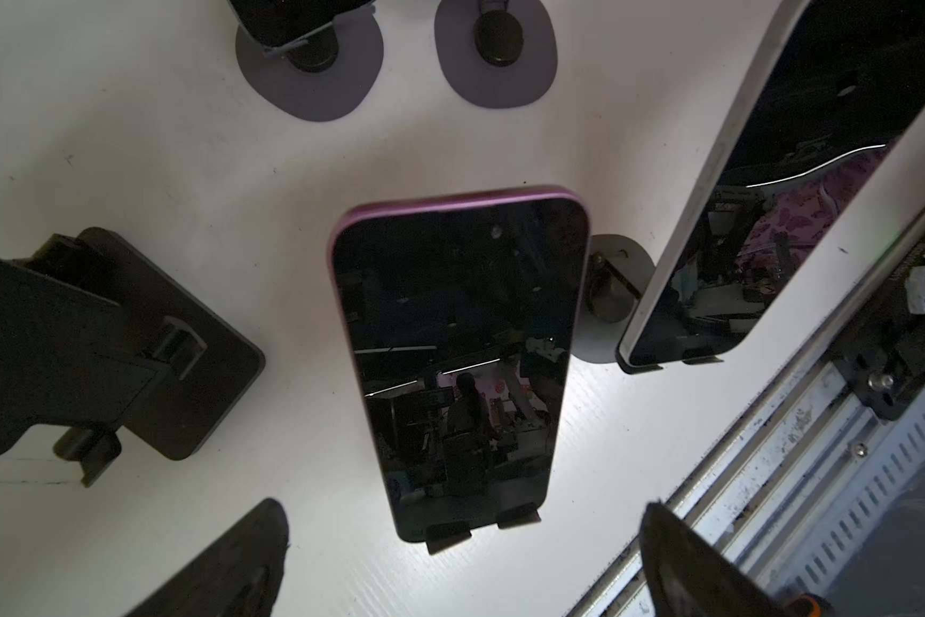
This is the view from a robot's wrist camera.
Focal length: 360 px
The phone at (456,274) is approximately 7.1 cm in width.
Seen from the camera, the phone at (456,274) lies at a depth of 9.8 cm.
